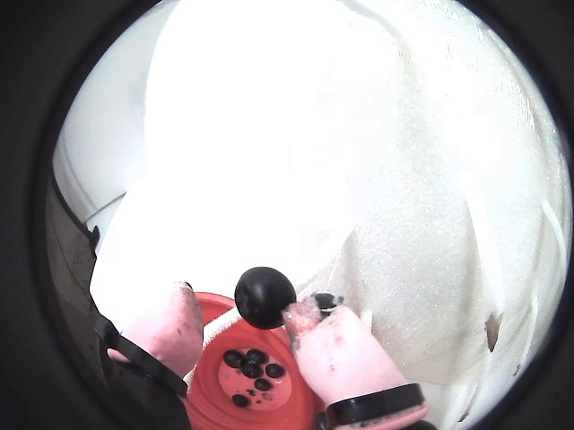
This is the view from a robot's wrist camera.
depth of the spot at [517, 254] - 0.138m
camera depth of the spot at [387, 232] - 0.142m
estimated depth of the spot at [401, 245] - 0.141m
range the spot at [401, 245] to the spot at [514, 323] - 0.059m
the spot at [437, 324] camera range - 0.140m
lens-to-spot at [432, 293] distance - 0.141m
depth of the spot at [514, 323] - 0.136m
